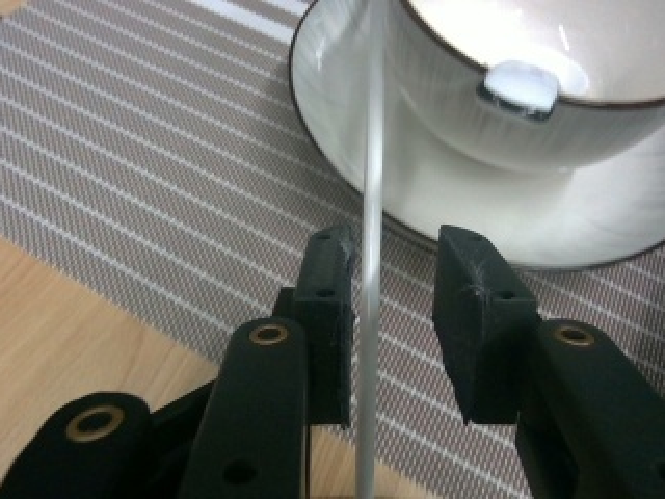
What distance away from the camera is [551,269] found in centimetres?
14.1

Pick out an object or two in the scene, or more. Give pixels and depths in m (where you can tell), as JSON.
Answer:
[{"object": "white spoon", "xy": [373, 179]}, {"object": "saucer", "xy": [578, 208], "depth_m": 0.180}]

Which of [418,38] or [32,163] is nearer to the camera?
[418,38]

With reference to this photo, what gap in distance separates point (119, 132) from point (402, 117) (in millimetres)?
124

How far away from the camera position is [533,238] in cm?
17.2

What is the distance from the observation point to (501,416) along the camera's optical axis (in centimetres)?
7.9

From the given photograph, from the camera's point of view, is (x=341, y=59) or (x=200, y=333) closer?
(x=200, y=333)

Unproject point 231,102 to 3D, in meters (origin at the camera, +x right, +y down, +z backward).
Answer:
(-0.047, -0.068, -0.211)

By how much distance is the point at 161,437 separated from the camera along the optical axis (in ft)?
0.212

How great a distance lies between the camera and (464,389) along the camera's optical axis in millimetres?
82

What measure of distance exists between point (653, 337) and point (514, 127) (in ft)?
0.335

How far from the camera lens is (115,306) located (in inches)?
6.46

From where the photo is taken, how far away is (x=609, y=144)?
0.135 metres

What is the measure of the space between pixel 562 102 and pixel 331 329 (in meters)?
0.092

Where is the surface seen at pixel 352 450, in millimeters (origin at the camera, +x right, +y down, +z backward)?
(6, 64, -144)

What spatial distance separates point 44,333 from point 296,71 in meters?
0.132

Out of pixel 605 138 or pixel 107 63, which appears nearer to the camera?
pixel 605 138

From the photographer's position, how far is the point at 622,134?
129mm
